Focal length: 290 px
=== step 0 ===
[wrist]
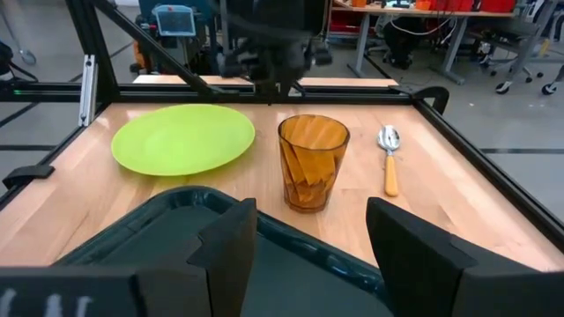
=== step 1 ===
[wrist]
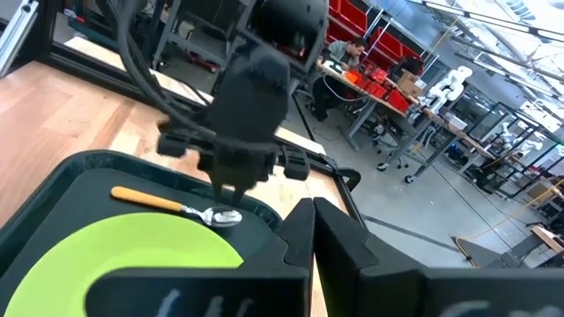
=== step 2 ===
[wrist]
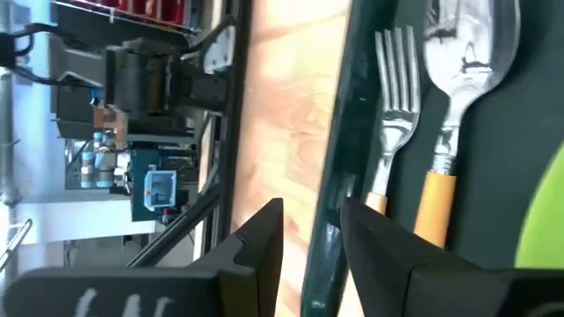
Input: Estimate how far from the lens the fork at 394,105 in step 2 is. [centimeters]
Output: about 15.7 cm
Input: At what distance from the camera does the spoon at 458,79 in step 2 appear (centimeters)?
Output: about 12.6 cm
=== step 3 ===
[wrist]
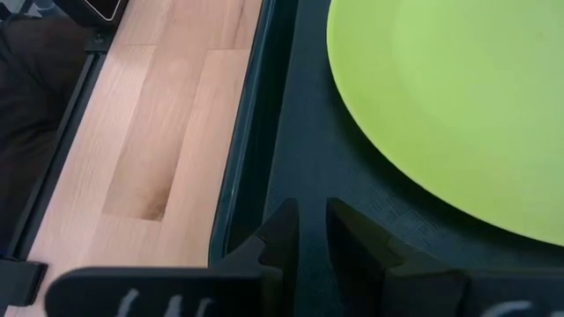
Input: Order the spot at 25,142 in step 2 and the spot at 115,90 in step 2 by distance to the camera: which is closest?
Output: the spot at 115,90 in step 2
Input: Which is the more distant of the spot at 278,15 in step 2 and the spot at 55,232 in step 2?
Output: the spot at 55,232 in step 2
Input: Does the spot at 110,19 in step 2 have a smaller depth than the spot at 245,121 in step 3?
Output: no
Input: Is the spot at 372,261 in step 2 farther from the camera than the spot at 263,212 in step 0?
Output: no
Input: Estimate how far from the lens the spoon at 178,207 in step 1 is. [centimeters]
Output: about 41.7 cm
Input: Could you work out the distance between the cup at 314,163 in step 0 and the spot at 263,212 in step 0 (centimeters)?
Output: about 9.0 cm
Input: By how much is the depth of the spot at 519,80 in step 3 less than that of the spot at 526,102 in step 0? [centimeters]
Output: 256.4 cm
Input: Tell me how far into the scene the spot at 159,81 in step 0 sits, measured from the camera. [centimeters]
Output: about 74.3 cm
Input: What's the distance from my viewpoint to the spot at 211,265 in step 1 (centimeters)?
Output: about 36.2 cm
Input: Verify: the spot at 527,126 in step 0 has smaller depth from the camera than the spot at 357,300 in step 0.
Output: no
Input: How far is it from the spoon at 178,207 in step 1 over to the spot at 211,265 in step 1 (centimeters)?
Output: about 10.6 cm
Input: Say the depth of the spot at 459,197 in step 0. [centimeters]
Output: about 41.4 cm
